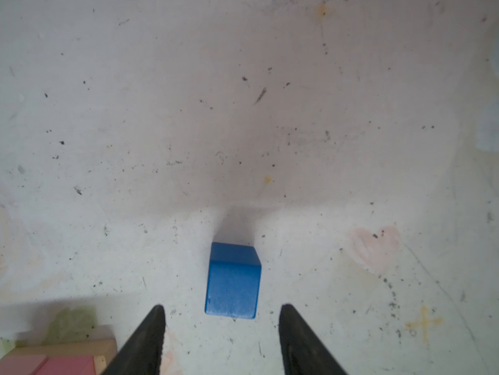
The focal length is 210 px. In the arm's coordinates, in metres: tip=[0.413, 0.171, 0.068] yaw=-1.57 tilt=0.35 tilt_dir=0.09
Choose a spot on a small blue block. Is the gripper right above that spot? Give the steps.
Small blue block: at (233, 278)
Going straight down, the gripper lands at: (221, 284)
Error right in the picture ≈ 0.007 m
Error up in the picture ≈ 0.003 m
Picture right, in the arm's axes = (cos(yaw), sin(yaw)) = (cos(-1.57), sin(-1.57)) = (0.001, -1.000)
Picture up, in the arm's axes = (-sin(yaw), cos(yaw)) = (1.000, 0.001)
Move = error right × picture right + error up × picture up = 0.007 × (0.001, -1.000) + 0.003 × (1.000, 0.001) = (0.003, -0.007) m
Goal = tip + move = (0.413, 0.171) + (0.003, -0.007) = (0.416, 0.164) m
Distance to move = √(0.003² + (-0.007)²) = 0.008 m
Lined up (within 0.02 m)? 0.008 < 0.02, so yes
